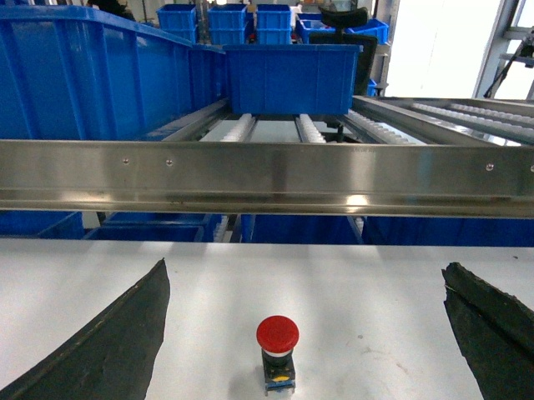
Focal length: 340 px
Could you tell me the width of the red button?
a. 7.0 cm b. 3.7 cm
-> b
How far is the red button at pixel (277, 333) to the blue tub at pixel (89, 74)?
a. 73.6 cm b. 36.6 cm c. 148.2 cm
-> b
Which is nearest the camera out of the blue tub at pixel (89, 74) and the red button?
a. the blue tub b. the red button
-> b
